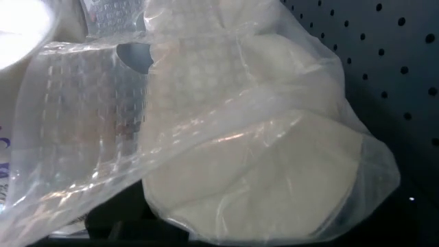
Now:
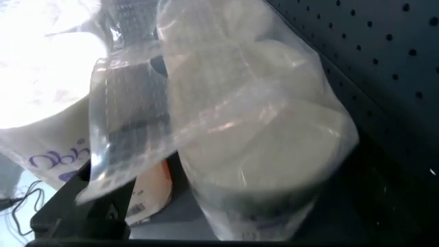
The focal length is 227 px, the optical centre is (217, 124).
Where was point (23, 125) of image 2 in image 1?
out of view
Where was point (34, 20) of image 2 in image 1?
out of view
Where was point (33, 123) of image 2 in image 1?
out of view
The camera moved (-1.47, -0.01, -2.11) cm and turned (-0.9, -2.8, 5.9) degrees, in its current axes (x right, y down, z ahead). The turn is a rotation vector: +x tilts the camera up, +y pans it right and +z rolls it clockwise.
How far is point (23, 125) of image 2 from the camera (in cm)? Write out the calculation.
Same point in image 1: out of view, so can't triangulate
Estimated depth ≈ 10.3 cm
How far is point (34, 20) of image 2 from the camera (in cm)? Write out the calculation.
Same point in image 1: out of view, so can't triangulate
Estimated depth ≈ 15.4 cm
